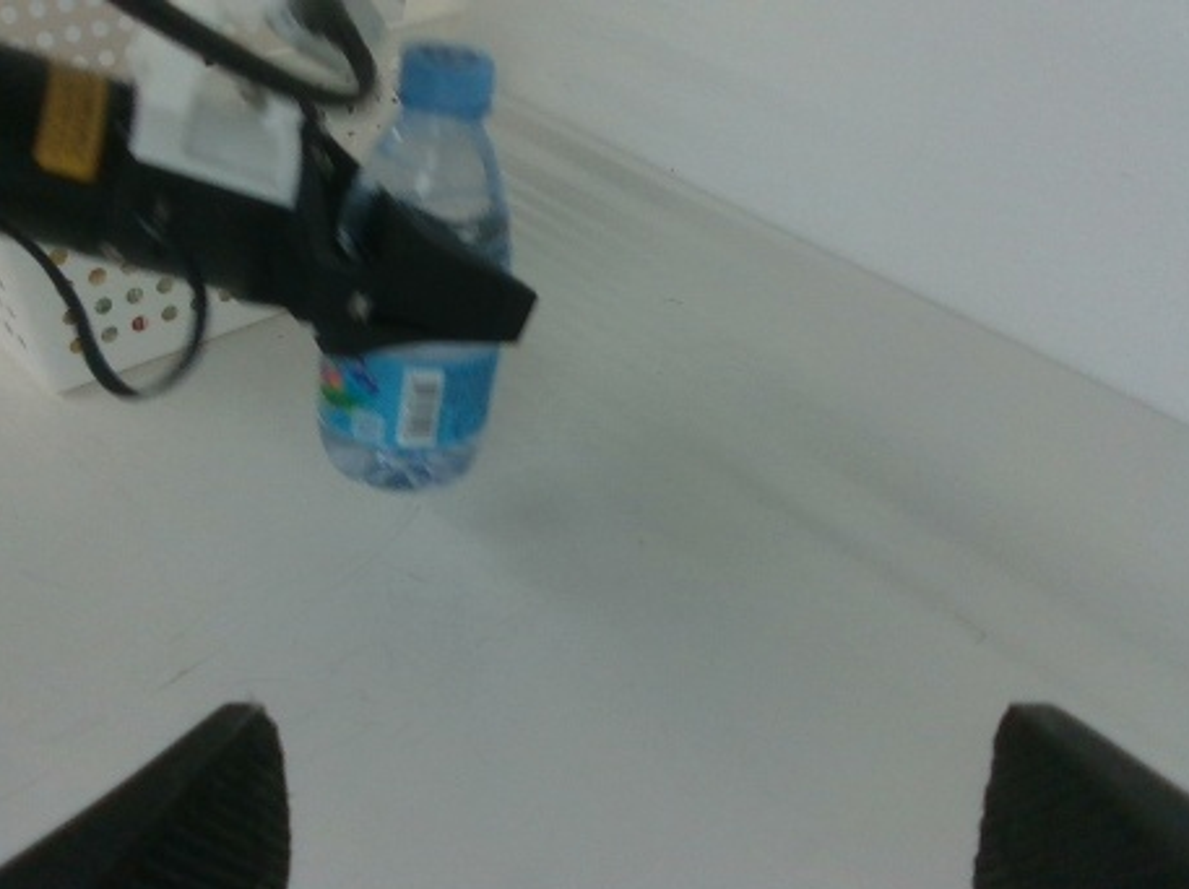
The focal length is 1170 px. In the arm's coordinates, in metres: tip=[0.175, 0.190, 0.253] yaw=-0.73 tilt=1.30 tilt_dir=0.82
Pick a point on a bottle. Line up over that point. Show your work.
Bottle: at (404, 393)
Where the gripper would land: below the image
Gap right in the image ≈ -0.059 m
Gap up in the image ≈ 0.262 m
Image right, in the arm's axes = (cos(yaw), sin(yaw)) = (cos(-0.73), sin(-0.73)) = (0.745, -0.667)
Image up, in the arm's axes = (-sin(yaw), cos(yaw)) = (0.667, 0.745)
Move = gap right · image right + gap up · image up = -0.059 · (0.745, -0.667) + 0.262 · (0.667, 0.745) = (0.131, 0.235) m
Target = tip + move = (0.175, 0.190) + (0.131, 0.235) = (0.306, 0.425) m
Length of the move = √(0.131² + 0.235²) = 0.269 m
Lined up to begin with (within 0.02 m)? 0.269 ≥ 0.02, so no
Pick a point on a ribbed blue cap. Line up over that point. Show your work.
Ribbed blue cap: at (443, 68)
Where the gripper would land: below the image
Gap right in the image ≈ -0.049 m
Gap up in the image ≈ 0.287 m
Image right, in the arm's axes = (cos(yaw), sin(yaw)) = (cos(-0.73), sin(-0.73)) = (0.745, -0.667)
Image up, in the arm's axes = (-sin(yaw), cos(yaw)) = (0.667, 0.745)
Move = gap right · image right + gap up · image up = -0.049 · (0.745, -0.667) + 0.287 · (0.667, 0.745) = (0.155, 0.246) m
Target = tip + move = (0.175, 0.190) + (0.155, 0.246) = (0.330, 0.436) m
Length of the move = √(0.155² + 0.246²) = 0.291 m
Lined up to begin with (within 0.02 m)? 0.291 ≥ 0.02, so no
